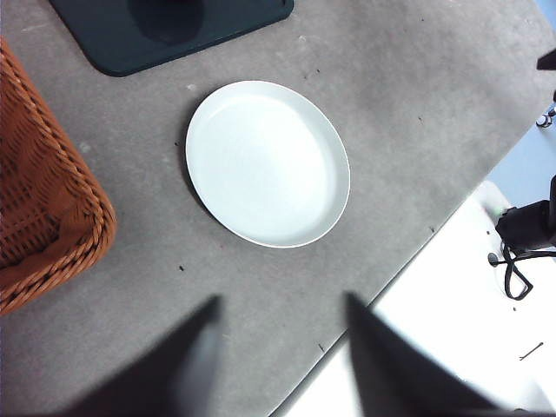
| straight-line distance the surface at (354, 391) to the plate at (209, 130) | 30.1cm |
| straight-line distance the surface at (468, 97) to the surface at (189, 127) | 45.8cm |
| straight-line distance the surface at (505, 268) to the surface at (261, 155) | 37.3cm |
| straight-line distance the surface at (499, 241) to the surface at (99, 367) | 51.1cm |
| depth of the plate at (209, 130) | 40.3cm |
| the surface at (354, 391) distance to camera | 39.6cm |
